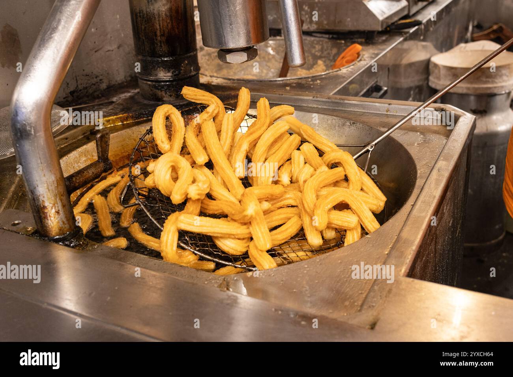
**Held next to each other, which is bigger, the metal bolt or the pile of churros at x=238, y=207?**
the pile of churros

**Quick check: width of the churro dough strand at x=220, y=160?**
approximately 2.0 centimeters

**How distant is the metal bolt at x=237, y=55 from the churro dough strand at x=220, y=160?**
approximately 16.0 centimeters

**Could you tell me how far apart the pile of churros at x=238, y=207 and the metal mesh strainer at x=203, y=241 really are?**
approximately 11.7 centimeters

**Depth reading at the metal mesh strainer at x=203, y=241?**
approximately 106.6 centimeters

